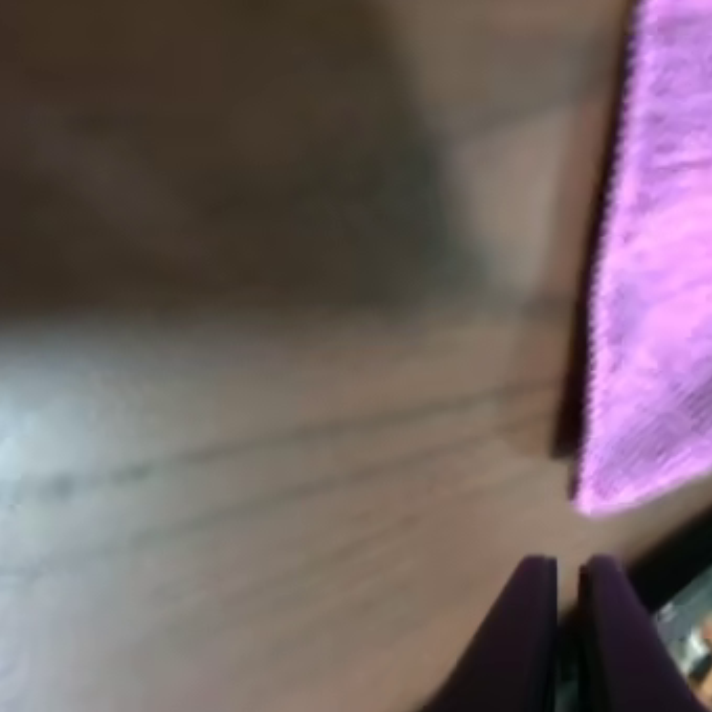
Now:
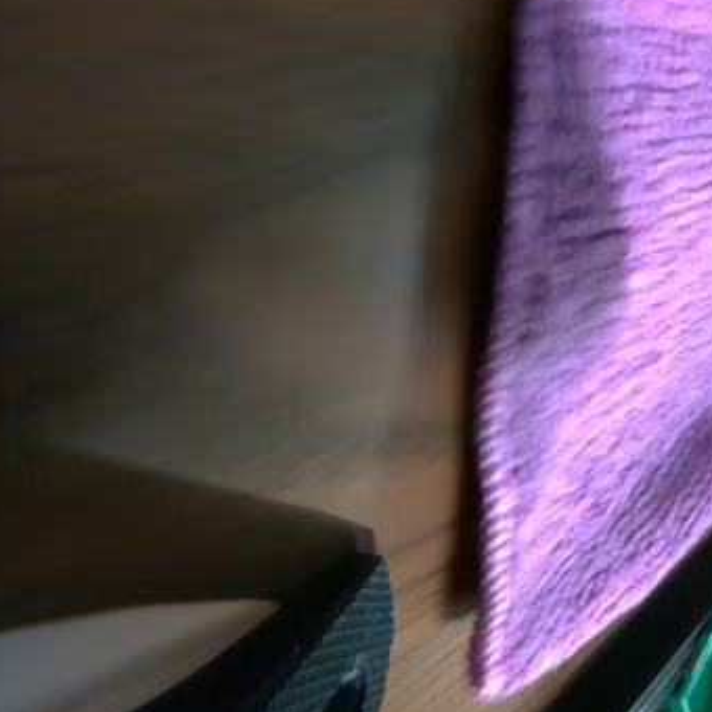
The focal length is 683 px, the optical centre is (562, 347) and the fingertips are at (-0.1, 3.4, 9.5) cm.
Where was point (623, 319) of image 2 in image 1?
[701, 235]
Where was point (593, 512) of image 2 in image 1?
[668, 389]
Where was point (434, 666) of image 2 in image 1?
[542, 490]
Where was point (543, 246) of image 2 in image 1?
[642, 170]
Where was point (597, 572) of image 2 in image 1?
[667, 435]
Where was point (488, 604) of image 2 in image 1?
[585, 438]
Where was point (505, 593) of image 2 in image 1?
[598, 434]
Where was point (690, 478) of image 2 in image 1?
out of view
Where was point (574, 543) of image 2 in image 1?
[651, 410]
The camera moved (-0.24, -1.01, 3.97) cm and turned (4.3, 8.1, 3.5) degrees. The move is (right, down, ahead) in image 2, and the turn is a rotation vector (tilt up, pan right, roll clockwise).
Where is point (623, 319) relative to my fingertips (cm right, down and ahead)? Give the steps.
Match in image 1: (701, 235)
Lens distortion: small
Corrected for the turn = (701, 235) rotated by (-4.3, -8.1, -3.5) degrees = (596, 284)
Disparity in y = 284 - 319 = -35 px
Pixels from centre = 284 - 347 = -63 px
Depth = (focal length × move down - pixels from centre × move ahead) / disparity = (683 × (-1.01) - (-63) × 3.97) / (-35) = (-689.83 - (-250.11)) / (-35) = -439.72 / (-35) = 12.6 cm
Right of the camera = (x - centre x) × depth / focal length = (623 - 562) × 12.6 / 683 = 1.1 cm
Down from the camera = (y - centre y) × depth / focal length = (319 - 347) × 12.6 / 683 = -0.5 cm
From the fingertips = (right, down, depth) - fingertips = (1.1, -0.5, 12.6) - (-0.1, 3.4, 9.5) = (1.2, -3.9, 3.1) cm
Between the fingers? no
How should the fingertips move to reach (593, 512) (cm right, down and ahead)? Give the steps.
Match in image 1: (668, 389)
Lens distortion: small
Corrected for the turn = (668, 389) rotated by (-4.3, -8.1, -3.5) degrees = (575, 436)
Disparity in y = 436 - 512 = -76 px
Pixels from centre = 436 - 347 = 89 px
Depth = (focal length × move down - pixels from centre × move ahead) / disparity = (683 × (-1.01) - 89 × 3.97) / (-76) = (-689.83 - 353.33) / (-76) = -1043.16 / (-76) = 13.7 cm
Right of the camera = (x - centre x) × depth / focal length = (593 - 562) × 13.7 / 683 = 0.6 cm
Down from the camera = (y - centre y) × depth / focal length = (512 - 347) × 13.7 / 683 = 3.3 cm
From the fingertips = (right, down, depth) - fingertips = (0.6, 3.3, 13.7) - (-0.1, 3.4, 9.5) = (0.7, -0.1, 4.2) cm
Between the fingers? no
